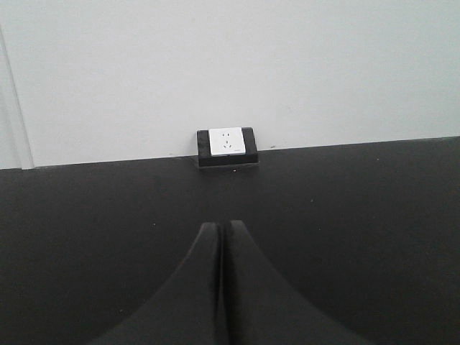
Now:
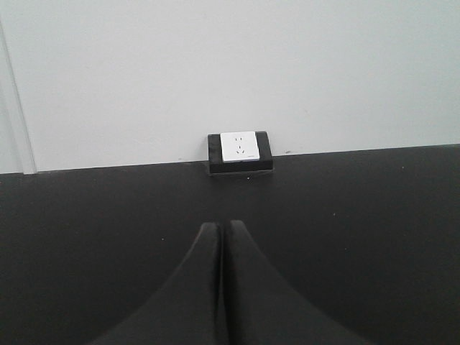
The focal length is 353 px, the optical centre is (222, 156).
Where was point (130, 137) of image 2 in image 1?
[123, 134]
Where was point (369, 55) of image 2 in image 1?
[346, 56]
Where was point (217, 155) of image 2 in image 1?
[206, 150]
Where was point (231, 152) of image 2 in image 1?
[219, 147]
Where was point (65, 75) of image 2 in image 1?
[61, 75]
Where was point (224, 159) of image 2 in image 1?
[212, 154]
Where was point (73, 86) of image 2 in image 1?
[69, 86]
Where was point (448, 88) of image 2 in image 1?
[419, 86]
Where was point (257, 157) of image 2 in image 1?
[243, 151]
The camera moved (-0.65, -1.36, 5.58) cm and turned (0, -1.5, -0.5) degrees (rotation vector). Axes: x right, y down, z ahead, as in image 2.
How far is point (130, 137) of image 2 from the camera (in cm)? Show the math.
Same point in image 1: (123, 134)
Lens distortion: small
Corrected for the turn = (123, 134) rotated by (0, 1.5, 0.5) degrees = (133, 133)
Shift in y = 133 - 137 = -4 px, too small to triangulate
Estimated depth ≈ 85.3 cm
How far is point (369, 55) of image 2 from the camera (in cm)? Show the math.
Same point in image 1: (346, 56)
Lens distortion: small
Corrected for the turn = (346, 56) rotated by (0, 1.5, 0.5) degrees = (357, 56)
Shift in x = 357 - 369 = -12 px
Pixels from centre = 357 - 222 = 135 px
Depth = (focal length × move right - pixels from centre × move ahead) / shift = (353 × (-0.65) - 135 × 5.58) / (-12) = (-229.45 - 753.3) / (-12) = -982.75 / (-12) = 81.9 cm
